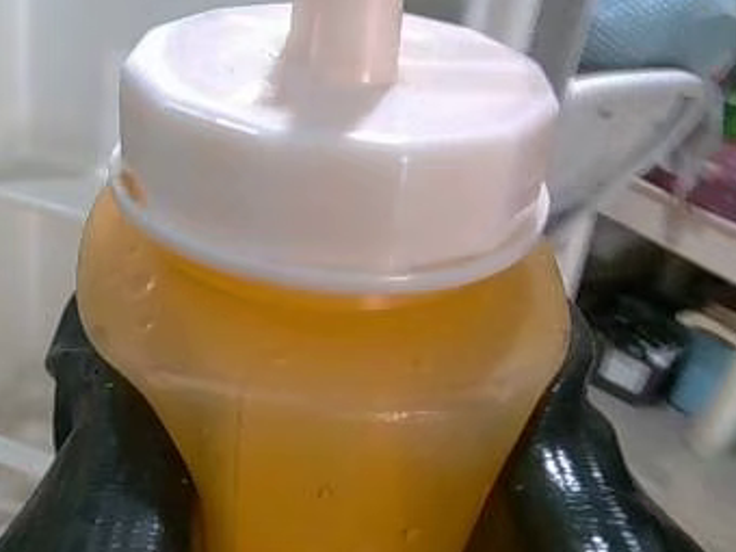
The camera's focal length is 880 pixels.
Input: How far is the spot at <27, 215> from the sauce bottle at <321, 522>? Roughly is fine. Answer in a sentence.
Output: The actual distance between the spot at <27, 215> and the sauce bottle at <321, 522> is close to 0.62m.
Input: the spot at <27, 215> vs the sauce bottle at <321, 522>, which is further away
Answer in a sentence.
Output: Ranking the spot at <27, 215> and the sauce bottle at <321, 522> by depth, the farther comes out as the spot at <27, 215>.
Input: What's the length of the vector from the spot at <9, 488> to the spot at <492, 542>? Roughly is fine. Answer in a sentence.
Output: The spot at <492, 542> lies at a distance from the spot at <9, 488> of about 0.72m.
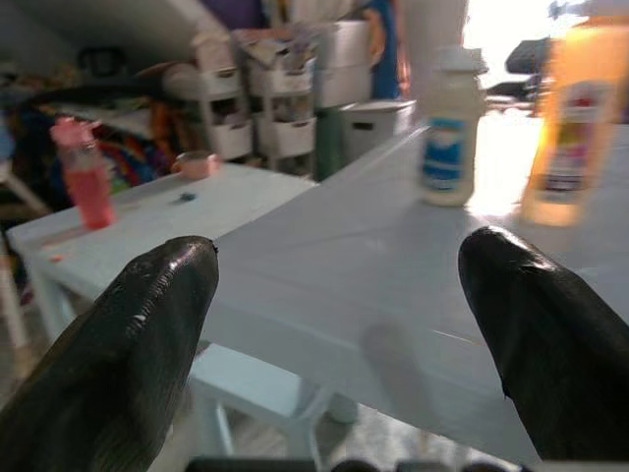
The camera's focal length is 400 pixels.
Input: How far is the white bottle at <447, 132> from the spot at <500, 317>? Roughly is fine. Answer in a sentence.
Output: The actual distance between the white bottle at <447, 132> and the spot at <500, 317> is close to 0.31m.
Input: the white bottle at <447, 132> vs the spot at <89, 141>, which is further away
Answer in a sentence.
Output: Ranking the white bottle at <447, 132> and the spot at <89, 141> by depth, the farther comes out as the spot at <89, 141>.
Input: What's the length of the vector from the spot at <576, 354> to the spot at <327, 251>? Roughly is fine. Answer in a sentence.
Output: The spot at <327, 251> lies at a distance from the spot at <576, 354> of about 0.27m.
